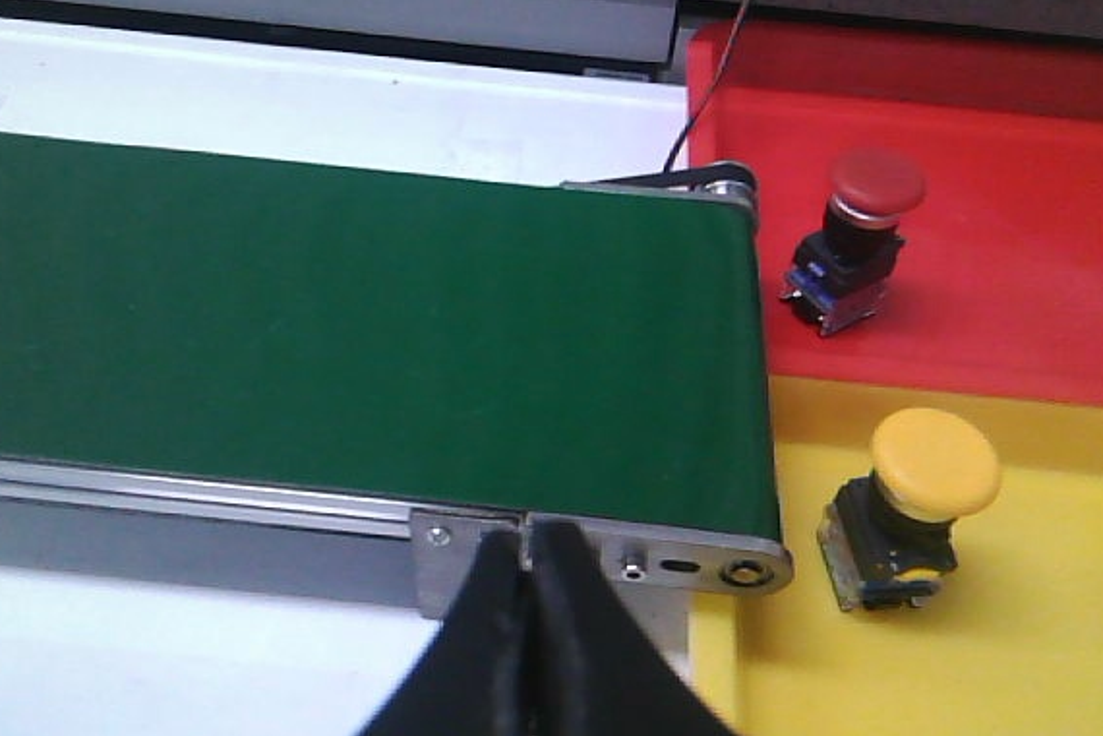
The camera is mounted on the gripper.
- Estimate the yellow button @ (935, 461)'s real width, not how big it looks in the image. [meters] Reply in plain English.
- The yellow button @ (935, 461) measures 0.037 m across.
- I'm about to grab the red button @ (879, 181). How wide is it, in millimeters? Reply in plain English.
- A gripper closing on the red button @ (879, 181) needs an opening of about 35 mm.
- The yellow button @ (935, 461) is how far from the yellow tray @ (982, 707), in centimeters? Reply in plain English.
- The distance separating the yellow tray @ (982, 707) and the yellow button @ (935, 461) is roughly 9.2 cm.
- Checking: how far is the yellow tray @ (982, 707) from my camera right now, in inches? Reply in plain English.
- The camera sees the yellow tray @ (982, 707) at a depth of 12.4 in.
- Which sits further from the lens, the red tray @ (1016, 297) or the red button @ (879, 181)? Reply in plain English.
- Of the red button @ (879, 181) and the red tray @ (1016, 297), the one farther from the camera is the red tray.
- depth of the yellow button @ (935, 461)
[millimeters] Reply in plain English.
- The yellow button @ (935, 461) appears at a camera distance of 287 mm.
